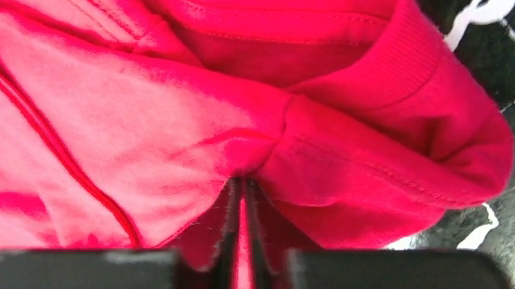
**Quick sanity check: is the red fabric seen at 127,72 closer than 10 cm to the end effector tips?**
Yes

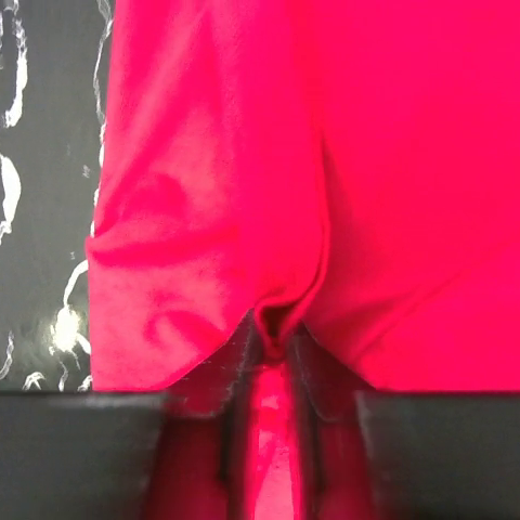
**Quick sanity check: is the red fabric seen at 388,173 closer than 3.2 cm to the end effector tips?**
No

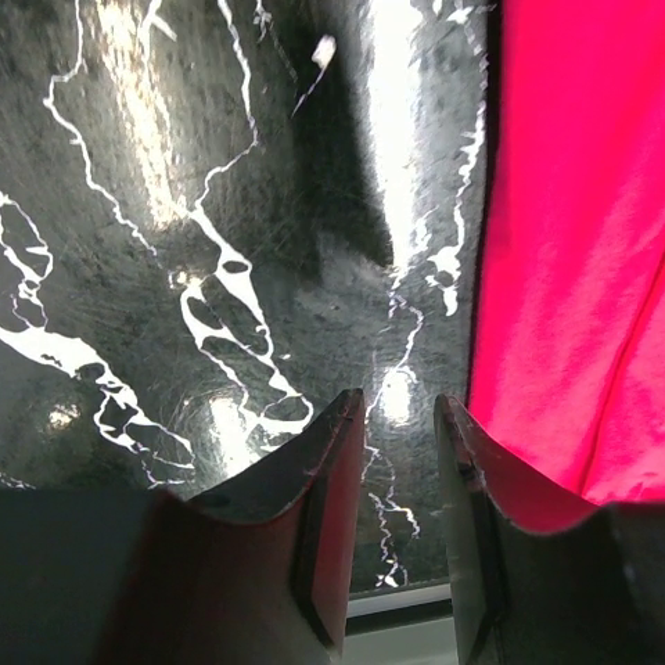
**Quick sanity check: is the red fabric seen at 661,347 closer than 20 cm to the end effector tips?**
Yes

